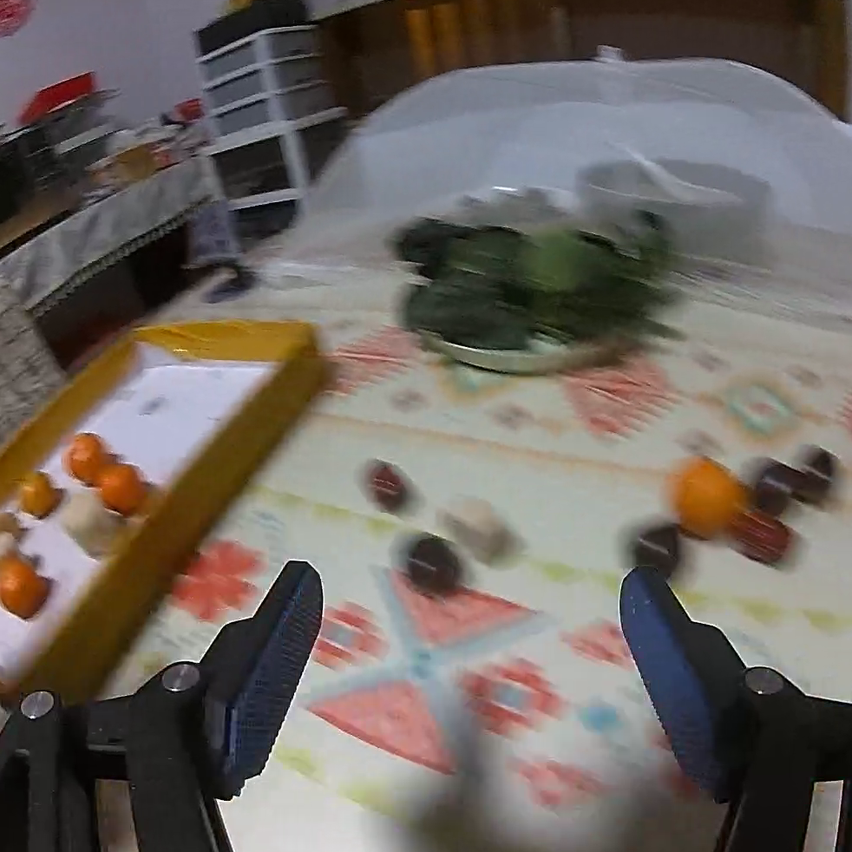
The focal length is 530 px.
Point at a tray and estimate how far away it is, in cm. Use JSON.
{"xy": [70, 640], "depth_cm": 18.0}
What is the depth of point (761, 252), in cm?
37.7
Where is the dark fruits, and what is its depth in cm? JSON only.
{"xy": [435, 562], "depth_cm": 21.8}
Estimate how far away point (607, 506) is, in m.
0.255
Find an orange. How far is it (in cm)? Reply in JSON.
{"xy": [708, 497], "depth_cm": 21.0}
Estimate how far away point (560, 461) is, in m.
0.284
